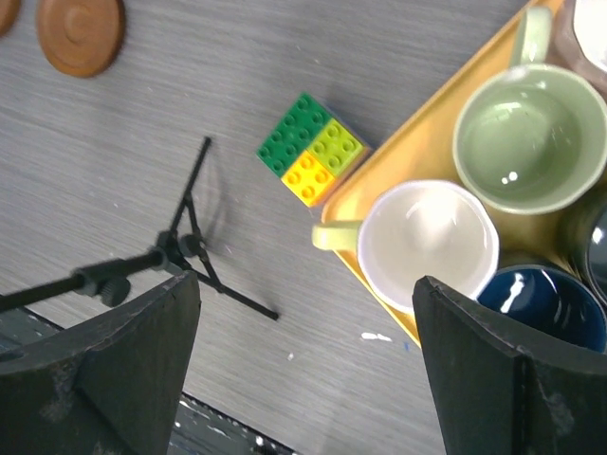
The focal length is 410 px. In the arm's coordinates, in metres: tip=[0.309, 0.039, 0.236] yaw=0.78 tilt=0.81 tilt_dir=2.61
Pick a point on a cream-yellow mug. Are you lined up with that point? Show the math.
Cream-yellow mug: pixel (426, 232)
Where the gripper would land if it went straight down: (356, 244)
Gap right in the picture ~ 0.042 m
Gap up in the picture ~ 0.007 m
Picture right, in the arm's axes = (cos(yaw), sin(yaw)) = (cos(0.78), sin(0.78)) = (0.711, 0.703)
Picture up, in the arm's axes = (-sin(yaw), cos(yaw)) = (-0.703, 0.711)
Move = gap right * picture right + gap up * picture up = 0.042 * (0.711, 0.703) + 0.007 * (-0.703, 0.711) = (0.025, 0.035) m
New position = tip + move = (0.309, 0.039) + (0.025, 0.035) = (0.334, 0.074) m
Length of the move = sqrt(0.025**2 + 0.035**2) = 0.043 m
Lined up (within 0.02 m)? 0.043 >= 0.02, so no
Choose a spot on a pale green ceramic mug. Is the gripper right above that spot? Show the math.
Pale green ceramic mug: pixel (532, 136)
Where the gripper would land if it went straight down: (356, 244)
Gap right in the picture ~ 0.121 m
Gap up in the picture ~ 0.075 m
Picture right, in the arm's axes = (cos(yaw), sin(yaw)) = (cos(0.78), sin(0.78)) = (0.711, 0.703)
Picture up, in the arm's axes = (-sin(yaw), cos(yaw)) = (-0.703, 0.711)
Move = gap right * picture right + gap up * picture up = 0.121 * (0.711, 0.703) + 0.075 * (-0.703, 0.711) = (0.033, 0.138) m
New position = tip + move = (0.309, 0.039) + (0.033, 0.138) = (0.342, 0.177) m
Length of the move = sqrt(0.033**2 + 0.138**2) = 0.142 m
Lined up (within 0.02 m)? 0.142 >= 0.02, so no
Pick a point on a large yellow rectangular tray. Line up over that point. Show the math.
Large yellow rectangular tray: pixel (414, 155)
Where the gripper would land if it went straight down: (356, 244)
Gap right in the picture ~ 0.031 m
Gap up in the picture ~ 0.063 m
Picture right, in the arm's axes = (cos(yaw), sin(yaw)) = (cos(0.78), sin(0.78)) = (0.711, 0.703)
Picture up, in the arm's axes = (-sin(yaw), cos(yaw)) = (-0.703, 0.711)
Move = gap right * picture right + gap up * picture up = 0.031 * (0.711, 0.703) + 0.063 * (-0.703, 0.711) = (-0.022, 0.067) m
New position = tip + move = (0.309, 0.039) + (-0.022, 0.067) = (0.287, 0.106) m
Length of the move = sqrt((-0.022)**2 + 0.067**2) = 0.071 m
Lined up before the move (within 0.02 m)? 0.071 >= 0.02, so no
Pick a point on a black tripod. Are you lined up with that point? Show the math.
Black tripod: pixel (93, 280)
Where the gripper would land if it went straight down: (356, 244)
Gap right in the picture ~ -0.172 m
Gap up in the picture ~ -0.025 m
Picture right, in the arm's axes = (cos(yaw), sin(yaw)) = (cos(0.78), sin(0.78)) = (0.711, 0.703)
Picture up, in the arm's axes = (-sin(yaw), cos(yaw)) = (-0.703, 0.711)
Move = gap right * picture right + gap up * picture up = -0.172 * (0.711, 0.703) + (-0.025) * (-0.703, 0.711) = (-0.105, -0.139) m
New position = tip + move = (0.309, 0.039) + (-0.105, -0.139) = (0.204, -0.100) m
Length of the move = sqrt((-0.105)**2 + (-0.139)**2) = 0.174 m
Lined up (within 0.02 m)? 0.174 >= 0.02, so no
